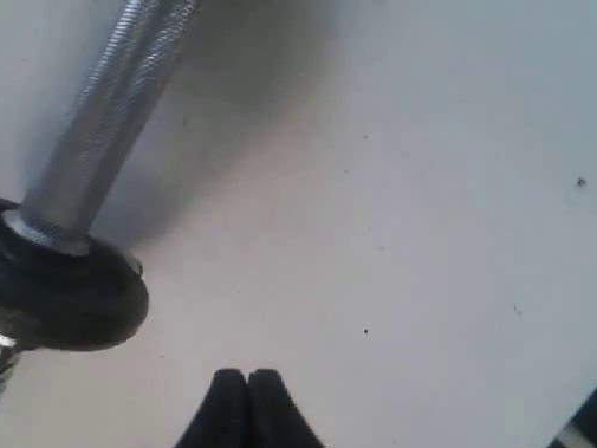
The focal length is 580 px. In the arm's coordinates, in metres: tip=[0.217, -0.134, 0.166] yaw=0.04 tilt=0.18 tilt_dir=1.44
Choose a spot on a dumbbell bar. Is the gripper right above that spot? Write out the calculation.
Dumbbell bar: at (103, 105)
Spot straight below the gripper: (231, 268)
Gap right in the picture ≈ -0.043 m
Gap up in the picture ≈ 0.068 m
Picture right, in the arm's axes = (cos(yaw), sin(yaw)) = (cos(0.04), sin(0.04)) = (0.999, 0.040)
Picture up, in the arm's axes = (-sin(yaw), cos(yaw)) = (-0.040, 0.999)
Move = gap right · picture right + gap up · picture up = -0.043 · (0.999, 0.040) + 0.068 · (-0.040, 0.999) = (-0.046, 0.066) m
Target = tip + move = (0.217, -0.134) + (-0.046, 0.066) = (0.171, -0.068) m
Length of the move = √((-0.046)² + 0.066²) = 0.080 m
Lined up (within 0.02 m)? 0.080 ≥ 0.02, so no
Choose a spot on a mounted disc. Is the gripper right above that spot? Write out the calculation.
Mounted disc: at (15, 272)
Spot straight below the gripper: (231, 268)
Gap right in the picture ≈ -0.069 m
Gap up in the picture ≈ 0.016 m
Picture right, in the arm's axes = (cos(yaw), sin(yaw)) = (cos(0.04), sin(0.04)) = (0.999, 0.040)
Picture up, in the arm's axes = (-sin(yaw), cos(yaw)) = (-0.040, 0.999)
Move = gap right · picture right + gap up · picture up = -0.069 · (0.999, 0.040) + 0.016 · (-0.040, 0.999) = (-0.070, 0.013) m
Target = tip + move = (0.217, -0.134) + (-0.070, 0.013) = (0.147, -0.121) m
Length of the move = √((-0.070)² + 0.013²) = 0.071 m
Lined up (within 0.02 m)? 0.071 ≥ 0.02, so no
